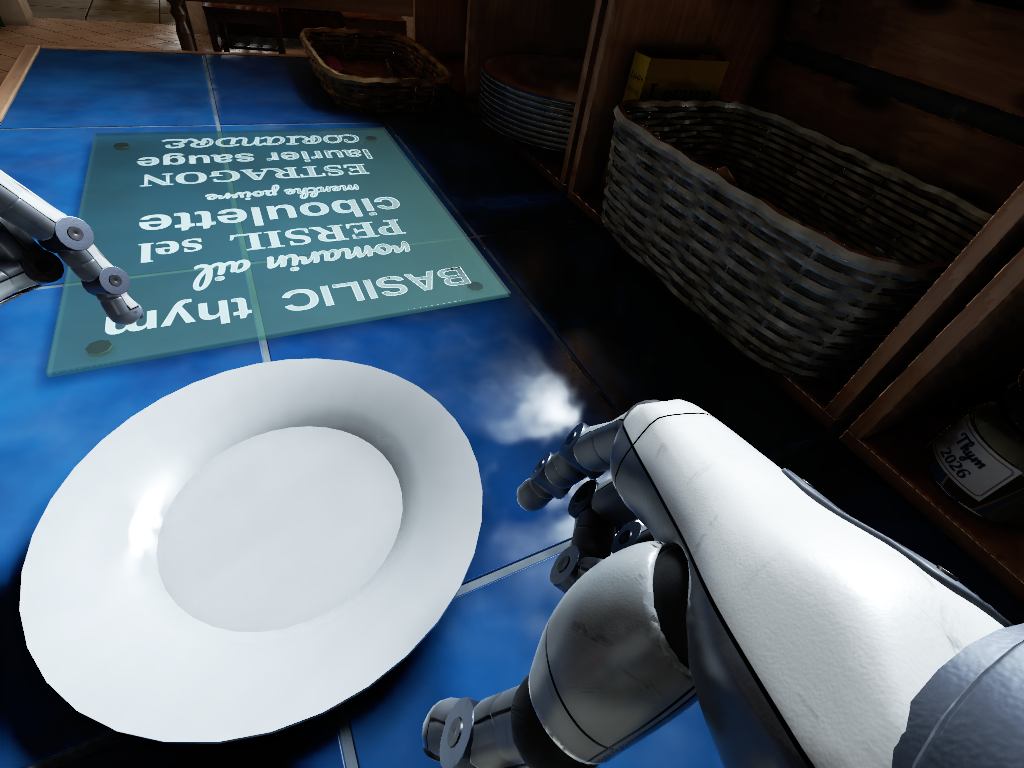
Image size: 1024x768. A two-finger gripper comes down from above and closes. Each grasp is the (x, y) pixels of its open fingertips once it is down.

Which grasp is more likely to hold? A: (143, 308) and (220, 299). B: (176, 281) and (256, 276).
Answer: B

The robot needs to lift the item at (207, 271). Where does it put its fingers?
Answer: [[178, 288], [255, 274]]

